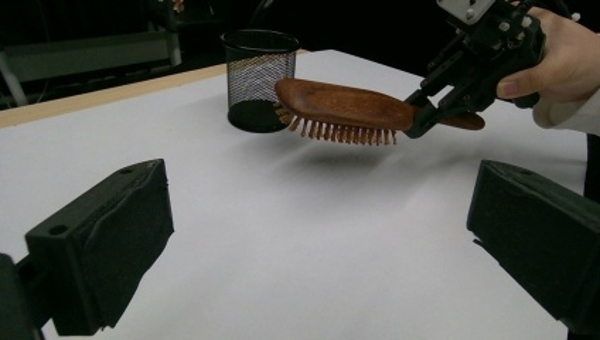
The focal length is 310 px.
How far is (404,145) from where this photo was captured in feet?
1.257

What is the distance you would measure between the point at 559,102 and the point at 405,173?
0.560 ft

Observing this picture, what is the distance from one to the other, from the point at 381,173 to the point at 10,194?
1.097ft

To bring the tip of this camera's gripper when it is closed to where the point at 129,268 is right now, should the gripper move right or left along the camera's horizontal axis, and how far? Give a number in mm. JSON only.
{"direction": "left", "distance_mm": 49}

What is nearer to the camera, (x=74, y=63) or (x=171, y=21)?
(x=74, y=63)

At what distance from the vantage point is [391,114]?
29.9 cm

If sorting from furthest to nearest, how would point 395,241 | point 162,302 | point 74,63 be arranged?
point 74,63 > point 395,241 > point 162,302

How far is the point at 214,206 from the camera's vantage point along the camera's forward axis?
0.868 feet

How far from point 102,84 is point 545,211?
2227 mm

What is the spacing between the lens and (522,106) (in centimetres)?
33.4

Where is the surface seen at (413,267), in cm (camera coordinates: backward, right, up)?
(-23.3, 8.7, -7.4)

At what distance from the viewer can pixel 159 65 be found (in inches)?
86.22

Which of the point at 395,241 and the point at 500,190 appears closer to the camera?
the point at 500,190

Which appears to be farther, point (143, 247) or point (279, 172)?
point (279, 172)

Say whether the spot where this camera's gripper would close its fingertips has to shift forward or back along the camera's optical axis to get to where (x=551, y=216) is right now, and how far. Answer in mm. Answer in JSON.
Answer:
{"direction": "back", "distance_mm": 44}

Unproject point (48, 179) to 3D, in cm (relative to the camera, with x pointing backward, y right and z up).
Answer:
(-27.0, -22.3, -0.8)

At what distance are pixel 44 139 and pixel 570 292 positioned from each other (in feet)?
1.363

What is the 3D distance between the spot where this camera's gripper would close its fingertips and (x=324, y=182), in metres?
0.196

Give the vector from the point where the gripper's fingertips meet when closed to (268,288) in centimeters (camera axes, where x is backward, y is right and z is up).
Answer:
(-9.5, -3.1, -7.8)

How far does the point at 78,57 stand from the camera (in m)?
1.442

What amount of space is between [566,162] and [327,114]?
13.36 inches

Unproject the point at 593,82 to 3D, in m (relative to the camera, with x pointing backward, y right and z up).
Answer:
(-0.285, 0.274, 0.081)

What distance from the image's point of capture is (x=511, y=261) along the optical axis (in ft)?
0.257

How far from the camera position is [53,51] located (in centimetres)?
136.1

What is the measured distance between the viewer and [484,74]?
0.276m

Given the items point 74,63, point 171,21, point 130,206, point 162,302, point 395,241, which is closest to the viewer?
point 130,206

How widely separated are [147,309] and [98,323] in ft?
0.473
